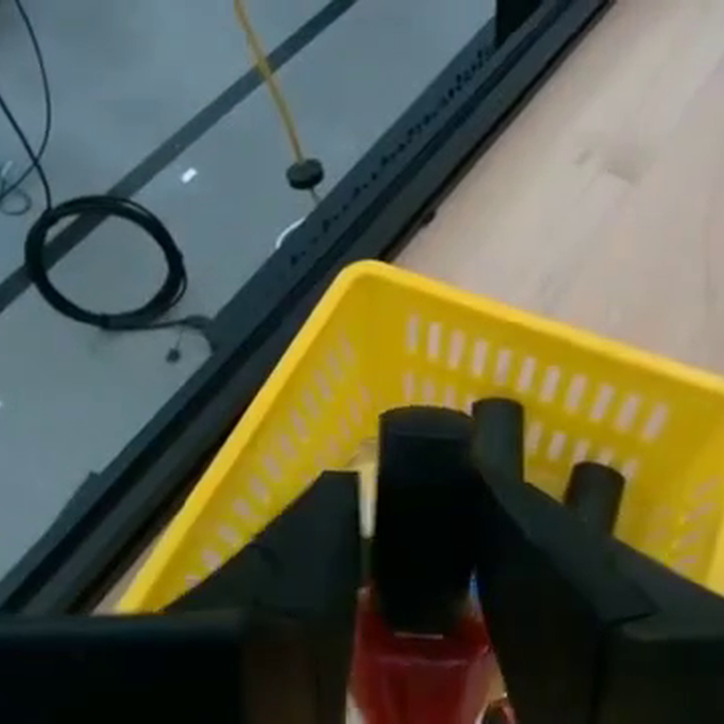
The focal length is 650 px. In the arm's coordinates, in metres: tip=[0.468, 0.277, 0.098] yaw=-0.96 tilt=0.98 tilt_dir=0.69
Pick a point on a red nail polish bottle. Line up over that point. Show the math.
Red nail polish bottle: pixel (421, 602)
Going straight down, the gripper lands at: (411, 482)
Gap right in the image ≈ 0.001 m
Gap up in the image ≈ -0.020 m
Image right, in the arm's axes = (cos(yaw), sin(yaw)) = (cos(-0.96), sin(-0.96)) = (0.574, -0.819)
Image up, in the arm's axes = (-sin(yaw), cos(yaw)) = (0.819, 0.574)
Move = gap right × image right + gap up × image up = 0.001 × (0.574, -0.819) + (-0.020) × (0.819, 0.574) = (-0.016, -0.012) m
New position = tip + move = (0.468, 0.277) + (-0.016, -0.012) = (0.452, 0.265) m
Distance to move = √((-0.016)² + (-0.012)²) = 0.02000 m
Lined up before moving (within 0.02 m)? 0.02000 ≥ 0.02, so no
